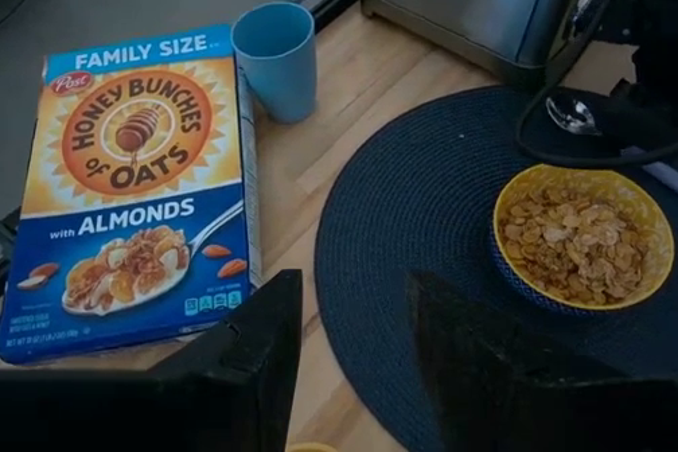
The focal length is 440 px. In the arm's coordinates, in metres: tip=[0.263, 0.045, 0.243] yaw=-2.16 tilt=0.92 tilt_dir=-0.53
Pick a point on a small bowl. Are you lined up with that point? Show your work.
Small bowl: pixel (606, 184)
Spot straight below the gripper: (360, 424)
Offset right in the picture ≈ 0.200 m
Offset up in the picture ≈ 0.160 m
Picture right, in the arm's axes = (cos(yaw), sin(yaw)) = (cos(-2.16), sin(-2.16)) = (-0.556, -0.831)
Picture up, in the arm's axes = (-sin(yaw), cos(yaw)) = (0.831, -0.556)
Move = offset right × picture right + offset up × picture up = 0.200 × (-0.556, -0.831) + 0.160 × (0.831, -0.556) = (0.022, -0.255) m
New position = tip + move = (0.263, 0.045) + (0.022, -0.255) = (0.285, -0.210) m
Length of the move = √(0.022² + (-0.255)²) = 0.256 m
Lined up (within 0.02 m)? 0.256 ≥ 0.02, so no
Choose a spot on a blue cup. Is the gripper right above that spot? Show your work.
Blue cup: pixel (273, 30)
Spot straight below the gripper: (360, 424)
Offset right in the picture ≈ -0.070 m
Offset up in the picture ≈ 0.346 m
Picture right, in the arm's axes = (cos(yaw), sin(yaw)) = (cos(-2.16), sin(-2.16)) = (-0.556, -0.831)
Picture up, in the arm's axes = (-sin(yaw), cos(yaw)) = (0.831, -0.556)
Move = offset right × picture right + offset up × picture up = -0.070 × (-0.556, -0.831) + 0.346 × (0.831, -0.556) = (0.326, -0.134) m
New position = tip + move = (0.263, 0.045) + (0.326, -0.134) = (0.589, -0.089) m
Length of the move = √(0.326² + (-0.134)²) = 0.352 m
Lined up (within 0.02 m)? 0.352 ≥ 0.02, so no
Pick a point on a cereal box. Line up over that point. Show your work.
Cereal box: pixel (136, 257)
Spot straight below the gripper: (360, 424)
Offset right in the picture ≈ -0.178 m
Offset up in the picture ≈ 0.119 m
Picture right, in the arm's axes = (cos(yaw), sin(yaw)) = (cos(-2.16), sin(-2.16)) = (-0.556, -0.831)
Picture up, in the arm's axes = (-sin(yaw), cos(yaw)) = (0.831, -0.556)
Move = offset right × picture right + offset up × picture up = -0.178 × (-0.556, -0.831) + 0.119 × (0.831, -0.556) = (0.198, 0.082) m
New position = tip + move = (0.263, 0.045) + (0.198, 0.082) = (0.461, 0.127) m
Length of the move = √(0.198² + 0.082²) = 0.214 m
Lined up already (within 0.02 m)? 0.214 ≥ 0.02, so no
